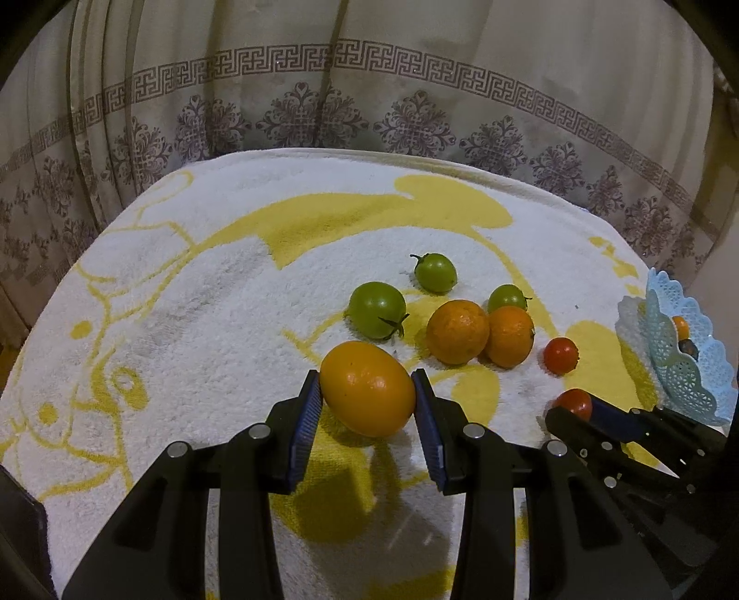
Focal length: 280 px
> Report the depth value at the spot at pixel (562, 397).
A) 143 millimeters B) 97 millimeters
A
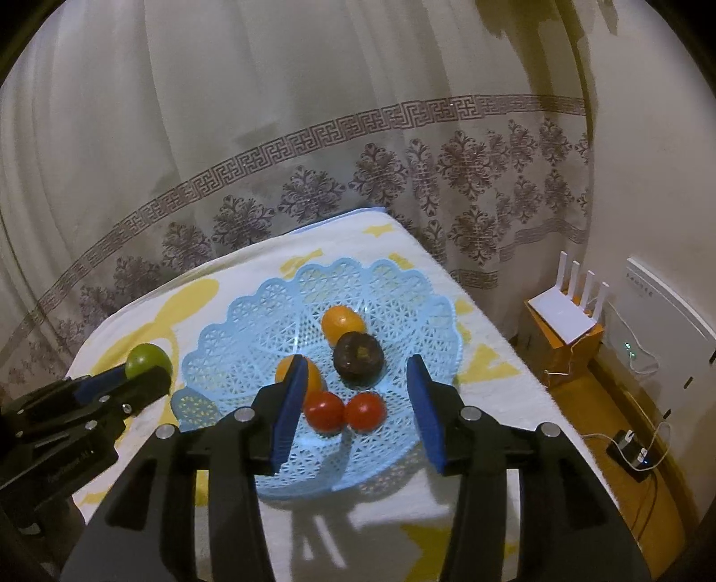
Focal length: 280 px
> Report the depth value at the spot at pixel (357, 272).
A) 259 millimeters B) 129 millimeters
A
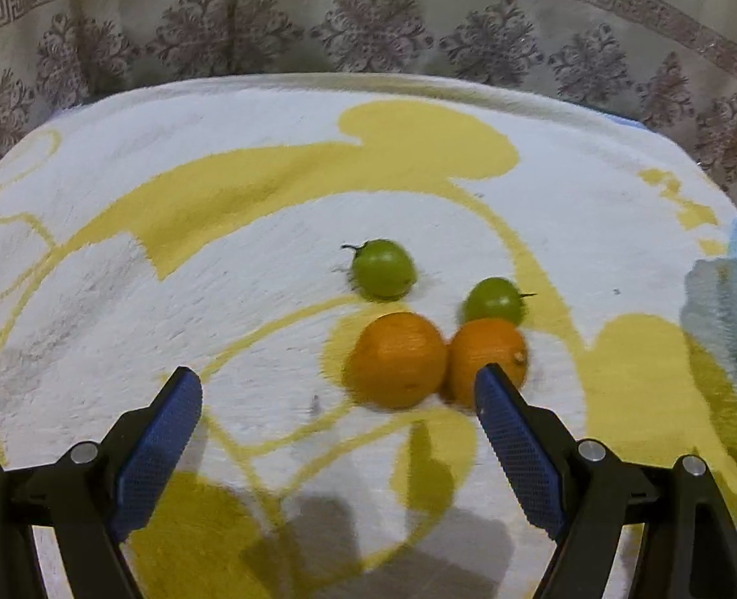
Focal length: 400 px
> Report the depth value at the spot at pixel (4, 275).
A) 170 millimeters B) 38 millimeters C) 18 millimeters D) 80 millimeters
A
